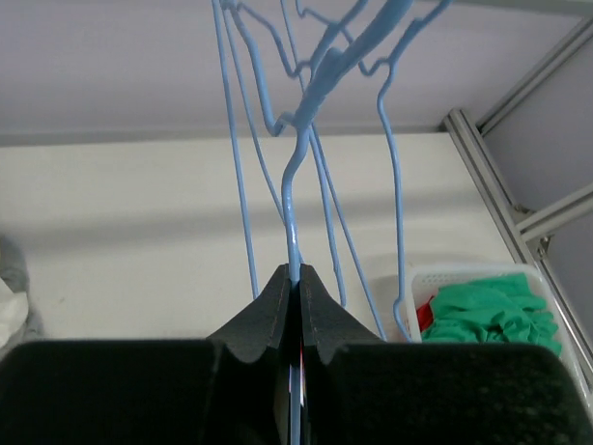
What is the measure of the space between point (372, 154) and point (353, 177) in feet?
0.25

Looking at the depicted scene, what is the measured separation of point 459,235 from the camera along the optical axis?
73.7 cm

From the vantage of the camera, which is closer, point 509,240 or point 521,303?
point 521,303

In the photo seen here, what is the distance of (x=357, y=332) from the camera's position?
0.08 m

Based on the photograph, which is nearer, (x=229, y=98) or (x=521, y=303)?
(x=521, y=303)

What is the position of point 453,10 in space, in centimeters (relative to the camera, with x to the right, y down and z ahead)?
(24.9, -33.7, 59.6)

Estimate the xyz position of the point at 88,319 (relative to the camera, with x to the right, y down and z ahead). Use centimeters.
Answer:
(-28.0, 13.1, 50.6)

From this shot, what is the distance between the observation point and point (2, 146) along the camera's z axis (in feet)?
1.93

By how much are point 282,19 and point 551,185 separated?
0.64 metres

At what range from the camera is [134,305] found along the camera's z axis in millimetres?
529

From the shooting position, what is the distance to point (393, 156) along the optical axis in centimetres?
77.9

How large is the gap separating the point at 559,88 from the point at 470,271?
45.9cm

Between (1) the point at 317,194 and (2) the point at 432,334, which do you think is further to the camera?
(1) the point at 317,194

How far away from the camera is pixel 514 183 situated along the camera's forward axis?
86.4 centimetres

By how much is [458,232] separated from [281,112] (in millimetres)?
414

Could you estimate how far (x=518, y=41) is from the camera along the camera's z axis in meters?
0.69

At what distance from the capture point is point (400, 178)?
0.76 metres

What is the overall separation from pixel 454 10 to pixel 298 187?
37.9cm

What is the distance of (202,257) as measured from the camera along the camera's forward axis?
0.58m

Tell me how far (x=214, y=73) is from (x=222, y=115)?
0.313ft

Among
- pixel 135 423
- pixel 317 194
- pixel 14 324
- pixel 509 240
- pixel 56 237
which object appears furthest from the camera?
pixel 509 240

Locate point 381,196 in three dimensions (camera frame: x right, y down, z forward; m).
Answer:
(0.165, -0.050, 0.730)

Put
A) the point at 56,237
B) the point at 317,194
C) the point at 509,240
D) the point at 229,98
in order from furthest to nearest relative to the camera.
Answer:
the point at 509,240
the point at 317,194
the point at 229,98
the point at 56,237
